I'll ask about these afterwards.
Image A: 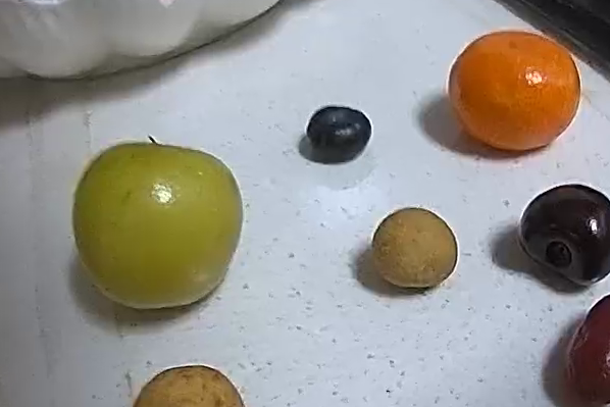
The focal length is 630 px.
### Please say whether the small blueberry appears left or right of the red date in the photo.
left

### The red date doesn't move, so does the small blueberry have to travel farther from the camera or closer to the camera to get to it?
closer

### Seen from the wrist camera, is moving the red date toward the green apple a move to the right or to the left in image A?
left

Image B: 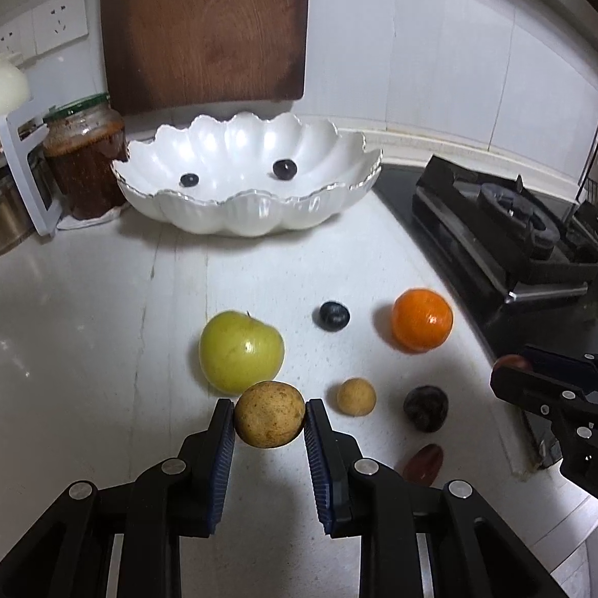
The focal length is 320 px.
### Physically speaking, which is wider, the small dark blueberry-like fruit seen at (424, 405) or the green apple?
the green apple

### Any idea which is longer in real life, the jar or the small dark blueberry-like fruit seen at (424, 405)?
the jar

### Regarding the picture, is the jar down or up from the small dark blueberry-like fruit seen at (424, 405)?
up

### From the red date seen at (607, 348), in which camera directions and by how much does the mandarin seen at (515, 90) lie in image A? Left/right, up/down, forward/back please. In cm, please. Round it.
1 centimeter left, 8 centimeters up, 5 centimeters forward

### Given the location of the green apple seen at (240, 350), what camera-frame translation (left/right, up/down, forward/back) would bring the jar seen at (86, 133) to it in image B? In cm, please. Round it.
18 centimeters right, 21 centimeters down, 8 centimeters back

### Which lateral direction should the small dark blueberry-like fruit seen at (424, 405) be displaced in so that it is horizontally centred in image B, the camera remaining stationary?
left

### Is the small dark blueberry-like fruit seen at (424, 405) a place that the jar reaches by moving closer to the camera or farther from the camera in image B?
closer

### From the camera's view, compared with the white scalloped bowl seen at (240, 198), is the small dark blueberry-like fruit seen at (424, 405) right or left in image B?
right

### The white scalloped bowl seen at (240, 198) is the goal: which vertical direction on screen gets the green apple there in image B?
up

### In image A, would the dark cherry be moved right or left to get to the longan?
left

